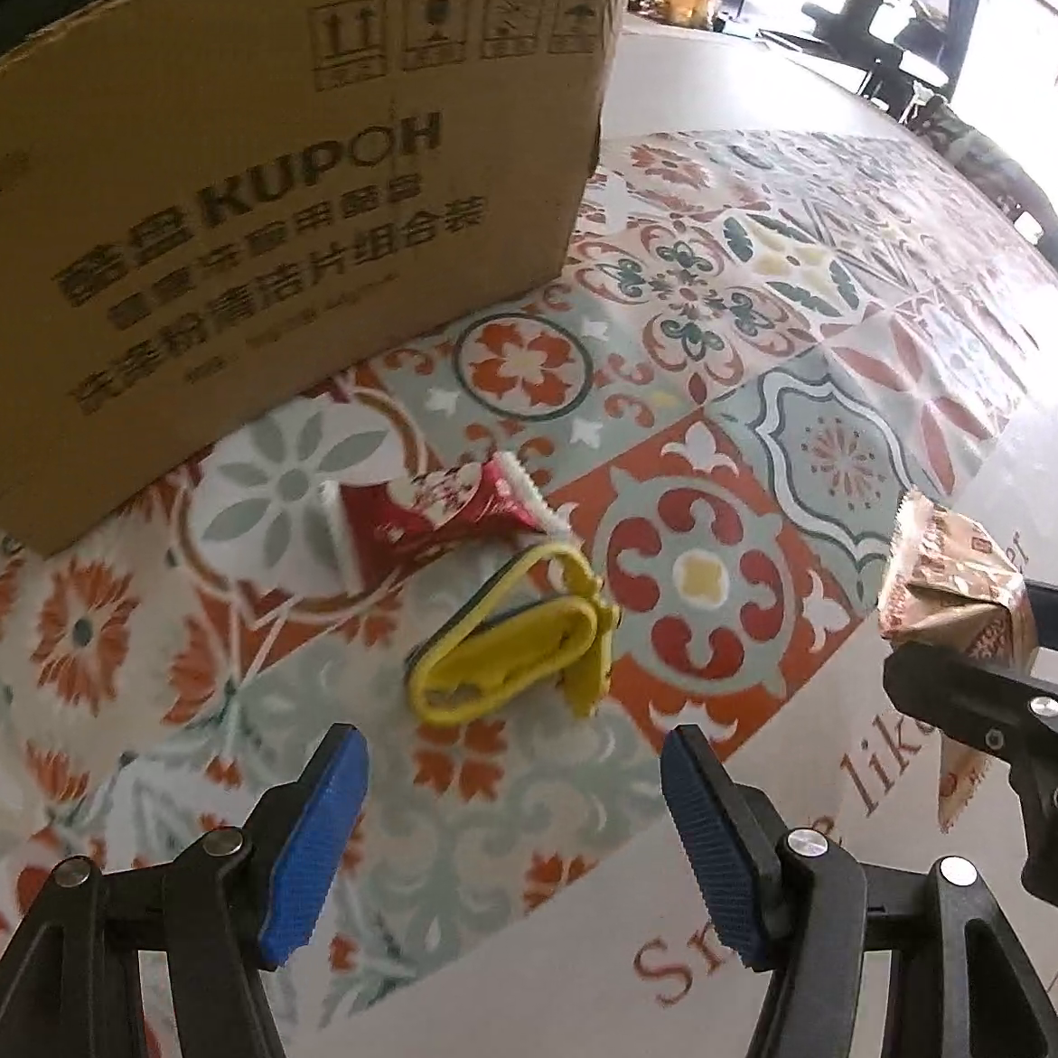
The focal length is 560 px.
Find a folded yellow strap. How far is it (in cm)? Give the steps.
Pixel: (512, 648)
Endpoints: (455, 726), (603, 585)
Apparent size = √((603 - 455)² + (726 - 585)²) = 204 px
Physical size ≈ 5.5 cm
Distance = focal length × physical size / apparent size = 560 × 5.5 / 204 = 15.1 cm
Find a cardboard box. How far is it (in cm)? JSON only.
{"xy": [205, 250], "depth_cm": 10.4}
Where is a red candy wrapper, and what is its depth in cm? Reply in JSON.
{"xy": [431, 521], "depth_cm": 15.2}
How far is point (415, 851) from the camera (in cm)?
14.2
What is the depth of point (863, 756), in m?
0.161
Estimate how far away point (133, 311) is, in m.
0.104
